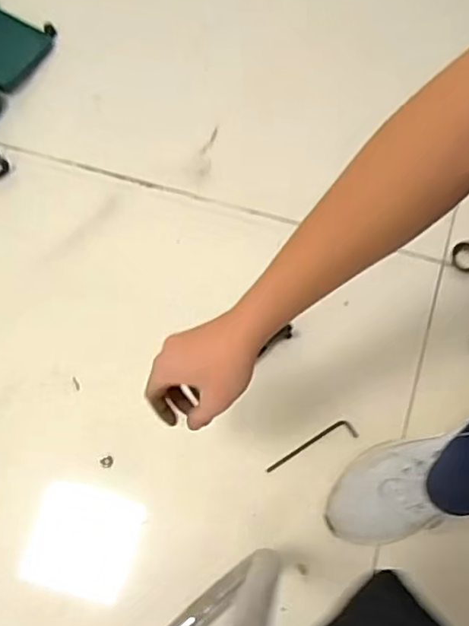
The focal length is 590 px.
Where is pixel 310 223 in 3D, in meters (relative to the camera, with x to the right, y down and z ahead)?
(0.054, -0.059, 0.418)

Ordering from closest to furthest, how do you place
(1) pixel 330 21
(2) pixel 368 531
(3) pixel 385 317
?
1. (2) pixel 368 531
2. (3) pixel 385 317
3. (1) pixel 330 21

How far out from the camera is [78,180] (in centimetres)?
85.6

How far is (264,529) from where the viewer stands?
0.681 metres

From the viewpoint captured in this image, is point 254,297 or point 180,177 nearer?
point 254,297

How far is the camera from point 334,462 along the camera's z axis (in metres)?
0.710

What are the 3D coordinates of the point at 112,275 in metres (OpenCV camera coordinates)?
(-0.163, -0.044, 0.822)

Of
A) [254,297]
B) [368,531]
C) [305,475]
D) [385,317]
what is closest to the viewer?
[254,297]

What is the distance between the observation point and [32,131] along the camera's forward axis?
0.878 m

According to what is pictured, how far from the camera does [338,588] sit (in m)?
0.653

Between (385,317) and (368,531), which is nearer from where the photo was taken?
(368,531)

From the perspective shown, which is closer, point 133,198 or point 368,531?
point 368,531

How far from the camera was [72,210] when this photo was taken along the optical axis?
0.844 metres

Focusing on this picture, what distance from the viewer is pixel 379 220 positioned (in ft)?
1.250

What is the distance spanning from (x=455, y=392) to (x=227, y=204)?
40.3cm

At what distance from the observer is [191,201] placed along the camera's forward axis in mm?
841

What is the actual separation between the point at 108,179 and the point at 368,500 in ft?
1.822

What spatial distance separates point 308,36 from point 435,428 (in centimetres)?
66.6

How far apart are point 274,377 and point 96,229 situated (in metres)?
0.319

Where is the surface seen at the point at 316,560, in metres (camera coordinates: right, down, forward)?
(0.100, 0.303, 0.669)

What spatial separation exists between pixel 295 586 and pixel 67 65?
78.9cm

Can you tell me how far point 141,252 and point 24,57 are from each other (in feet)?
1.094

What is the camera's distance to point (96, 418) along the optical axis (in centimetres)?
73.9
